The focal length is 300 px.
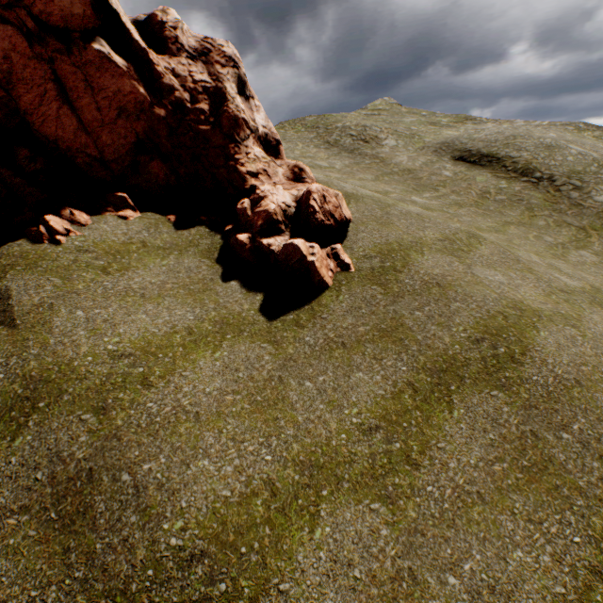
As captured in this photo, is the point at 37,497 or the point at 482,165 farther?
the point at 482,165

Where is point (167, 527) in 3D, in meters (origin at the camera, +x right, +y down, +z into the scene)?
(-1.71, 2.87, 3.83)

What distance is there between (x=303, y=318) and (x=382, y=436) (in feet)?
9.06

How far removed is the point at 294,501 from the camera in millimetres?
4211

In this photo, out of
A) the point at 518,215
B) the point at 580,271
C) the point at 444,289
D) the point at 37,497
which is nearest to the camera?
the point at 37,497

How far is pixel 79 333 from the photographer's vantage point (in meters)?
5.43

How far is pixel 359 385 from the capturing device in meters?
5.57

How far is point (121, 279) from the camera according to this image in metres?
6.66

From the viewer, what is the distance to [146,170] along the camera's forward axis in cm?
865

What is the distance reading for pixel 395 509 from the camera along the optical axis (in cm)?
429

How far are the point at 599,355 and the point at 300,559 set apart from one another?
7.05m

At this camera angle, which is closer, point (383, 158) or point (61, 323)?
point (61, 323)

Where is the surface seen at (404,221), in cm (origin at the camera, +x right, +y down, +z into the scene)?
(336, -259, 981)

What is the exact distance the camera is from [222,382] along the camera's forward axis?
5.25m

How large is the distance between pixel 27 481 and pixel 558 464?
305 inches

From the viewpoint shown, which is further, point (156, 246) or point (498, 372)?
point (156, 246)

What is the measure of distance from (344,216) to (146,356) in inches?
226

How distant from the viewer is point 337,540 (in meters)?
3.98

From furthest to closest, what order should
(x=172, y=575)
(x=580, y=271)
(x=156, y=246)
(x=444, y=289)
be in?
(x=580, y=271)
(x=156, y=246)
(x=444, y=289)
(x=172, y=575)

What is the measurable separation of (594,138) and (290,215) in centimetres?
4339

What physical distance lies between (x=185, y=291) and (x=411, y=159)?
997 inches

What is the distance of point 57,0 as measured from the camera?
6371mm

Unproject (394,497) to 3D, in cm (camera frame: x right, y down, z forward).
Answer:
(135, 285, 439)
